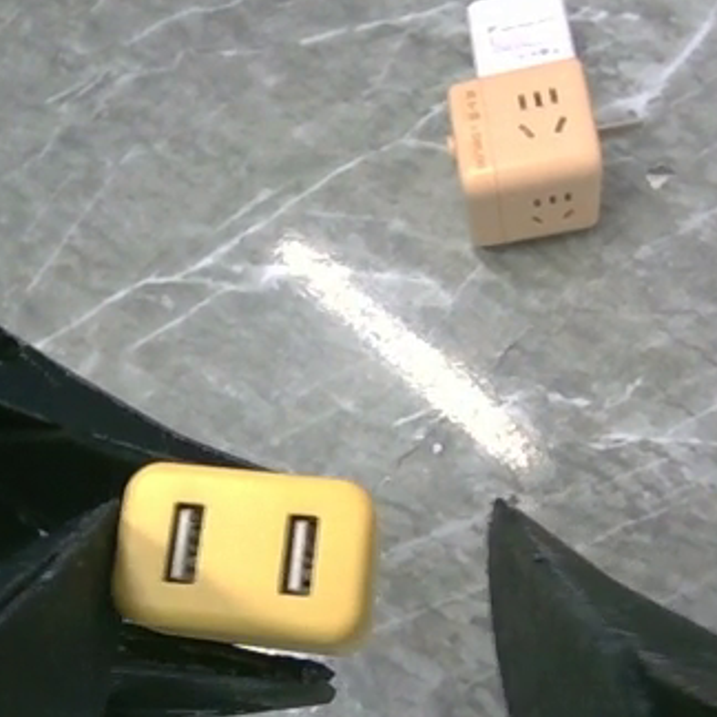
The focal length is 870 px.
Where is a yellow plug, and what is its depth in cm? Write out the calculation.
Position in the image: (237, 556)
Endpoints: (119, 545), (372, 570)
Size in pixels = sqrt((372 - 119)^2 + (570 - 545)^2) = 254 px
Actual size ≈ 4.0 cm
Distance from the camera = focal length * actual size / size in pixels = 870 * 4.0 / 254 = 13.7 cm
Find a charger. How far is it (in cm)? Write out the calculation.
Position in the image: (527, 151)
Endpoints: (451, 132), (591, 101)
Size in pixels = sqrt((591 - 451)^2 + (132 - 101)^2) = 143 px
Actual size ≈ 5.8 cm
Distance from the camera = focal length * actual size / size in pixels = 870 * 5.8 / 143 = 35.3 cm
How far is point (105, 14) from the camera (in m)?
0.494
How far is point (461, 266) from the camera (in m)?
0.411
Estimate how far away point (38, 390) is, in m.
0.163
